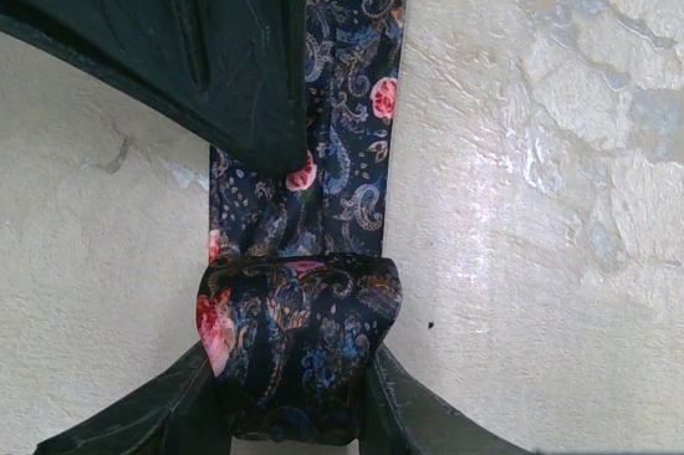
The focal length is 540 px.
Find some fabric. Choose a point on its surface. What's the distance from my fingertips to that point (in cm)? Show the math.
Where the fingertips would meet: at (296, 339), depth ≈ 14.8 cm
Fabric: at (300, 286), depth ≈ 11.9 cm
Ahead = object depth - fingertip depth = 11.9 - 14.8 = -2.9 cm
Right of the fingertips ≈ 0.2 cm
Down from the fingertips ≈ -1.7 cm
Straight-line distance = sqrt(ahead^2 + right^2 + down^2) = sqrt((-2.9)^2 + 0.2^2 + (-1.7)^2) = 3.4 cm
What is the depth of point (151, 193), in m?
0.160
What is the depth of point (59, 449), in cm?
7.0
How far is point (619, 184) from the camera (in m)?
0.172
